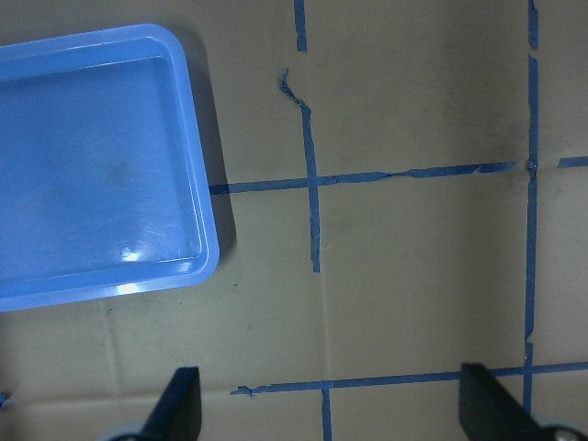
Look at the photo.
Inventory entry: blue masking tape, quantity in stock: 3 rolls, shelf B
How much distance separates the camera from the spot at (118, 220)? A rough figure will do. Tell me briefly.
It's about 47 cm away.
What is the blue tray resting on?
The blue tray is resting on a flat tan surface.
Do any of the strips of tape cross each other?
Yes, some of the strips of tape cross each other.
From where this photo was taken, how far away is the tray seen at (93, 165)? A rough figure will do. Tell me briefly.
It's about 46 cm away.
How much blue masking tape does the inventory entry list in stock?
3 rolls
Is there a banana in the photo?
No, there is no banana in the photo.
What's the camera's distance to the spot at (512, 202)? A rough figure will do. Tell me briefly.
Close to 47 cm.
